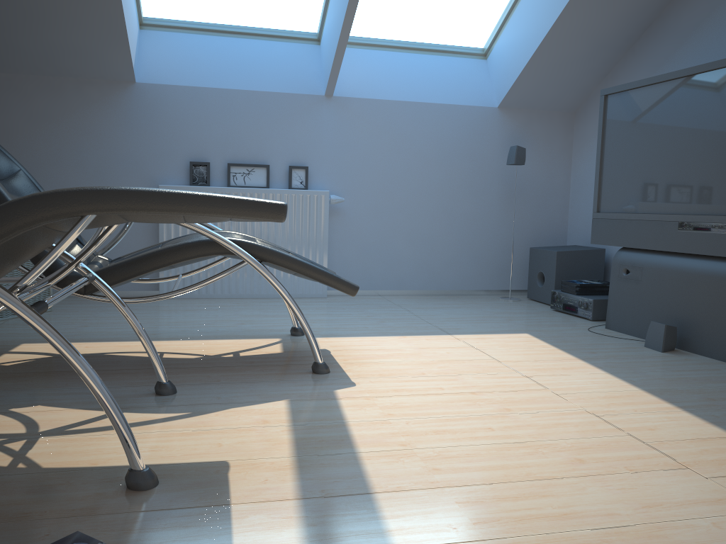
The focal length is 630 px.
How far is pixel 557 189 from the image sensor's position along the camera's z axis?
17.0 feet

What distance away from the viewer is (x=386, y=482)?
5.15 ft

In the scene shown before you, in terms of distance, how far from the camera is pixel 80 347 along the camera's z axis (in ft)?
9.56

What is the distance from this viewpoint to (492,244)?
16.7ft

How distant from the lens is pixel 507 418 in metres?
2.08

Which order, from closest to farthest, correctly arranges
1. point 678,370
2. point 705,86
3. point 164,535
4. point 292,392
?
point 164,535
point 292,392
point 678,370
point 705,86

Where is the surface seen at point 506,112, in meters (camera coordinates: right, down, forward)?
(1.14, -1.27, 5.01)

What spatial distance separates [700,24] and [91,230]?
13.7ft

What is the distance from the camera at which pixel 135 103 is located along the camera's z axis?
14.4 ft

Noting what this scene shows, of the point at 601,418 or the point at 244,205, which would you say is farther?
the point at 601,418

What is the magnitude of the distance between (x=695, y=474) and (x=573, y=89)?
3805mm

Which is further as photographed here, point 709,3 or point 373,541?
point 709,3

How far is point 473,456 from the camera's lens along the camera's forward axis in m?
1.75

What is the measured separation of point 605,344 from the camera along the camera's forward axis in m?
3.31

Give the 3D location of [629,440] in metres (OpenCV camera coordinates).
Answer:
(0.81, 0.51, 1.92)

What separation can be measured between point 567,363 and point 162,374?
1.76 metres

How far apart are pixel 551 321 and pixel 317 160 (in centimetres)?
205

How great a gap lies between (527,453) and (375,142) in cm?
338

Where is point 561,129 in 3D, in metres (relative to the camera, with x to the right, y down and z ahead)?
(1.62, -1.17, 5.13)

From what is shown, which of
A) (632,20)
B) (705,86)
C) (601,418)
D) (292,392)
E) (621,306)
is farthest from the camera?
(632,20)

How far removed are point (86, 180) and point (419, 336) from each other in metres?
2.61

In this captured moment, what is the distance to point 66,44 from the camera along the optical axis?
3.98 metres

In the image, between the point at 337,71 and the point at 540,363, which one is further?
the point at 337,71
